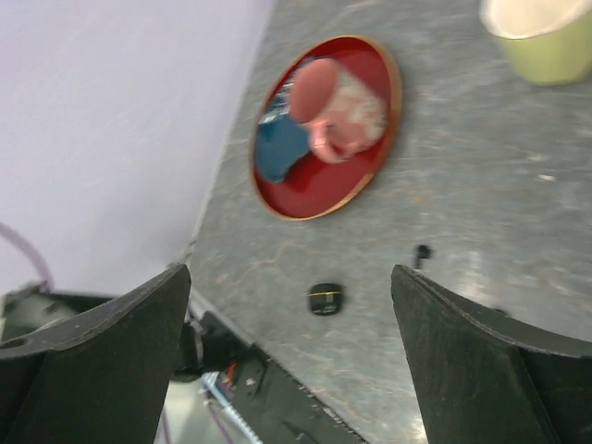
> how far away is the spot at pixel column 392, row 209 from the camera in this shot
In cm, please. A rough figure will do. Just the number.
47
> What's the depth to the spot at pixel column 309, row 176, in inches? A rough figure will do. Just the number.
23
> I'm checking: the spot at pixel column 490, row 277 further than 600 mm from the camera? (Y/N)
N
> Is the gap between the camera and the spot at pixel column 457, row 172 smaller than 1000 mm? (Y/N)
Y
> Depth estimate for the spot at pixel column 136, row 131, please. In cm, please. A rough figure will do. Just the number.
73
